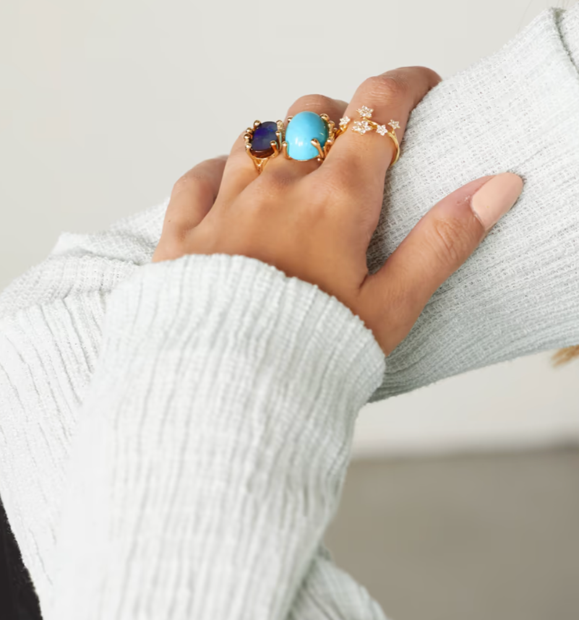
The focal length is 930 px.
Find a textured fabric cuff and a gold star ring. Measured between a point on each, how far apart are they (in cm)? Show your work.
Textured fabric cuff: at (247, 321), depth ~ 25.3 cm
Gold star ring: at (372, 125), depth ~ 29.4 cm
Difference in the image plane ~ 7.2 cm
Depth difference = 29.4 - 25.3 = 4.1 cm
Total distance = sqrt(difference in the image plane**2 + depth difference**2) = sqrt(7.2**2 + 4.1**2) = 8.3 cm
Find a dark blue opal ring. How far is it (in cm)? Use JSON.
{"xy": [263, 142], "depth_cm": 30.5}
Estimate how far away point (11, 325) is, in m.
0.314
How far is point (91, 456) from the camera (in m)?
0.250
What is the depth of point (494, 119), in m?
0.286
